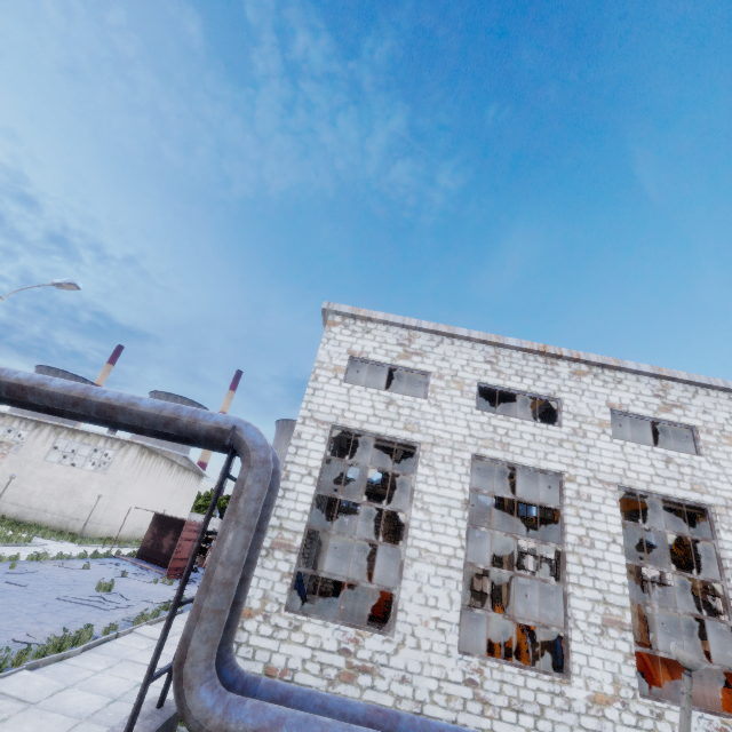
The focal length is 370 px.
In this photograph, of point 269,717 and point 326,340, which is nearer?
point 269,717

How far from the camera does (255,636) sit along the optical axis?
30.0 feet

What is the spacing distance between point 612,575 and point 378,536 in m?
19.1

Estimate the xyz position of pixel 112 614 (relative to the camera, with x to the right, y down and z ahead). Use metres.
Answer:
(-8.59, 8.43, 12.41)

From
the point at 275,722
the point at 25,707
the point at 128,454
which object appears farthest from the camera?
the point at 128,454

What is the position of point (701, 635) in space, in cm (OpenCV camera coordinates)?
(1356, 1088, 1478)

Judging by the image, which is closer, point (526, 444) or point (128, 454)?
point (526, 444)

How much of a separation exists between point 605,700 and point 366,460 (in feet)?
69.8

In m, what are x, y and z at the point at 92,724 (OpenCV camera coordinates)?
(-4.74, 6.20, 6.33)

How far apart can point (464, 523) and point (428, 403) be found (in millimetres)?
3751

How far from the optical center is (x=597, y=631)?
31.2 ft

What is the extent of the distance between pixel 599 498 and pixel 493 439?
136 inches

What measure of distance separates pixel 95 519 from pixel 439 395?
31459 millimetres

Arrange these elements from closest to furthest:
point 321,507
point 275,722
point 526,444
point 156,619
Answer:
point 275,722
point 526,444
point 156,619
point 321,507

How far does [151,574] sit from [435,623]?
1907cm

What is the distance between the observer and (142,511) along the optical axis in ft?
114

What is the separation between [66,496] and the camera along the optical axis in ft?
97.8

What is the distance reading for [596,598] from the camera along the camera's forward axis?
32.3 feet

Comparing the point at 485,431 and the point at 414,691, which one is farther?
the point at 485,431

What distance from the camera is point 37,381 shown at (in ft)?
23.6

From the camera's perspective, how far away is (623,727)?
868 centimetres

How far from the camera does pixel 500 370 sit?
1284 centimetres

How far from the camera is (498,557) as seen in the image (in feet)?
87.5
